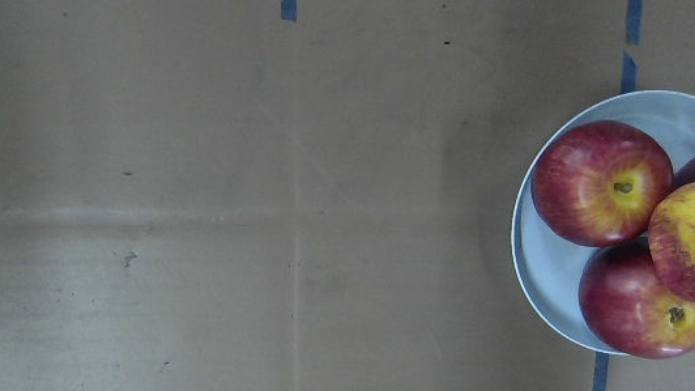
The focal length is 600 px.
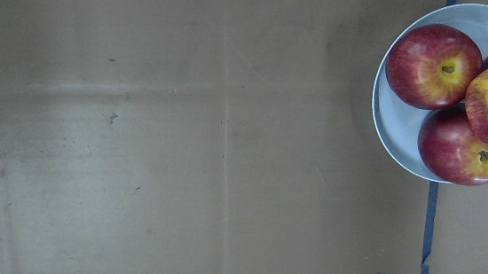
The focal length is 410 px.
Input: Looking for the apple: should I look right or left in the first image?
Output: right
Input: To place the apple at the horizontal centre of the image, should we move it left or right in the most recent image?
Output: left
